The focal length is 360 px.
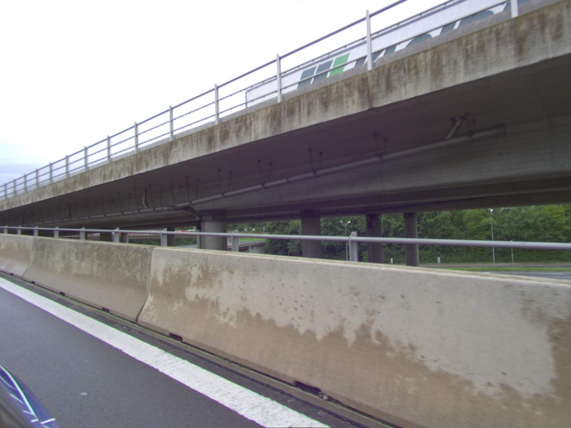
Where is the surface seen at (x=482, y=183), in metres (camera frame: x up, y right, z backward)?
(0.78, 5.21, -9.17)

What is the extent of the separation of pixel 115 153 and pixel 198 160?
5224 mm

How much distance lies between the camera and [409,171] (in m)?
9.30

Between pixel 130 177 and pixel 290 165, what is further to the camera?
pixel 130 177

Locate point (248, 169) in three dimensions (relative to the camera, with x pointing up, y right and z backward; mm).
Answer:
(1482, -1236, -12132)

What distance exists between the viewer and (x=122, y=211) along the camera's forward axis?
2076cm

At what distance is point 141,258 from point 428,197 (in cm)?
7616

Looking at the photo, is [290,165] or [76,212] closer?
[290,165]

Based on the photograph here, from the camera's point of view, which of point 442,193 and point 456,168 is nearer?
point 456,168

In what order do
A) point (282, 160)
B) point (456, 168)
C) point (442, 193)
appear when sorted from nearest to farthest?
1. point (456, 168)
2. point (282, 160)
3. point (442, 193)

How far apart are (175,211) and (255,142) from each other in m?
7.99

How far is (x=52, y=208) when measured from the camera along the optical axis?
24080 millimetres

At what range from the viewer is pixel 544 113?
6.99m

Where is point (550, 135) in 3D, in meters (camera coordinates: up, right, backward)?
(1.59, 5.50, -7.13)

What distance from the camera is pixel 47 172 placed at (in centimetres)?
1844

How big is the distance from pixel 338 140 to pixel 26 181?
2125 centimetres

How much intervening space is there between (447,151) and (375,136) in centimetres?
188

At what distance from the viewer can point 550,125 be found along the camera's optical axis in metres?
7.07

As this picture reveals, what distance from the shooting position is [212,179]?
14099mm

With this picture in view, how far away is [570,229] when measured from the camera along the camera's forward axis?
69039 mm

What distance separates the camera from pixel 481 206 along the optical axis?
21.9 metres

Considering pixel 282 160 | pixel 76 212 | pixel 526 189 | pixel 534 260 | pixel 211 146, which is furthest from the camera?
pixel 534 260

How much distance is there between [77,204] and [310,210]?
13656 mm
